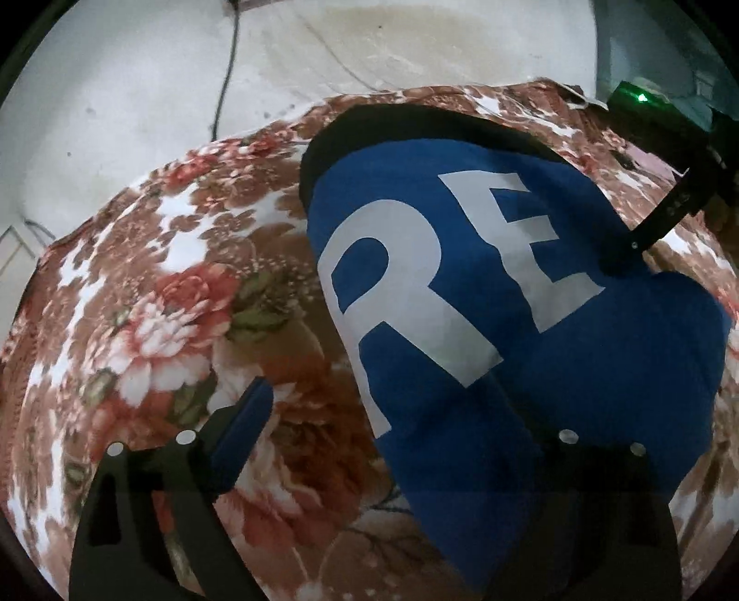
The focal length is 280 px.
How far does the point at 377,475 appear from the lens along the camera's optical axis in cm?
13.8

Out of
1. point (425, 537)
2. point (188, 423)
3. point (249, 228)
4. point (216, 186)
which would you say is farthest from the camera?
point (216, 186)

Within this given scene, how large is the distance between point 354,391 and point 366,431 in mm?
27

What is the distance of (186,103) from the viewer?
427 millimetres

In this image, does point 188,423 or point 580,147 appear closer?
point 188,423

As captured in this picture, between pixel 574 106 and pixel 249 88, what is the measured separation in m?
0.971

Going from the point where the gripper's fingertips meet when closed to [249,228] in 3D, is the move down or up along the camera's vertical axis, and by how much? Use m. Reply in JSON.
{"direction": "up", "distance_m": 0.128}

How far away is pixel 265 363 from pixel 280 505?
98mm

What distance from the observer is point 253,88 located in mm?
471

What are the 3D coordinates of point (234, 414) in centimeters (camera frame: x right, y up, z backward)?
(-4.8, -3.7, -8.4)

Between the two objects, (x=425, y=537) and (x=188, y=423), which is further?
(x=188, y=423)

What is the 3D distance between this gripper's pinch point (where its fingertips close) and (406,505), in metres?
0.075

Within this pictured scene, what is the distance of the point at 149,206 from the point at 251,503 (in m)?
0.560

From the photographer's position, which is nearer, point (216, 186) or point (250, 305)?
point (250, 305)

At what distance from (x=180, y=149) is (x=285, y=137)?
0.953 feet

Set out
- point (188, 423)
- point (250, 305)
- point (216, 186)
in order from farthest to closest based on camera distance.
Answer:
point (216, 186) → point (250, 305) → point (188, 423)

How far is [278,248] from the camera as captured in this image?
277mm

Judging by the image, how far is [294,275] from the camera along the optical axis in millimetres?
246

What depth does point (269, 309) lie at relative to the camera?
22.0 cm

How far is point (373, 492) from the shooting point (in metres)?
0.131

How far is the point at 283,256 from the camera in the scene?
267 millimetres

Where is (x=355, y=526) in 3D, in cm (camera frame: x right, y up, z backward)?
(-1.0, -11.8, -11.7)

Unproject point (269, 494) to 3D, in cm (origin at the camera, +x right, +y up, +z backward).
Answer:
(-6.0, -10.8, -12.8)

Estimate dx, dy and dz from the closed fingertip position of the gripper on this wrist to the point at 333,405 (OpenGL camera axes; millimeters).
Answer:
(-25, -27, -36)

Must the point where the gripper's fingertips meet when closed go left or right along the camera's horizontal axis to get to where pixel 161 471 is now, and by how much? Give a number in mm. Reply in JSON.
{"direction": "left", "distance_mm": 59}

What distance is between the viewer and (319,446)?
5.88 inches

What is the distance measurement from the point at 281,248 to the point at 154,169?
57.6 cm
